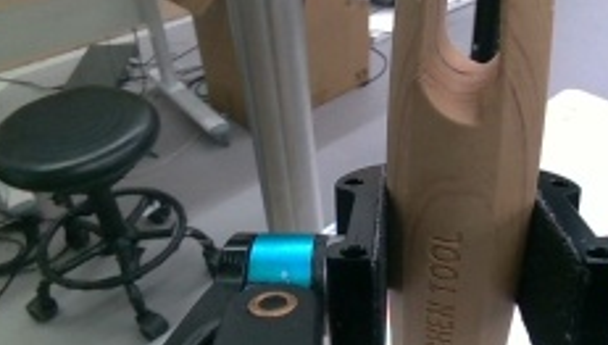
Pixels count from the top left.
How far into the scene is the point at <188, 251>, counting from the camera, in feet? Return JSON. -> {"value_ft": 5.1}
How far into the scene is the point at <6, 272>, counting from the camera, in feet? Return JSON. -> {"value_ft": 5.0}
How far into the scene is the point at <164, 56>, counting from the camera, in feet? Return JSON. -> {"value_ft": 6.9}
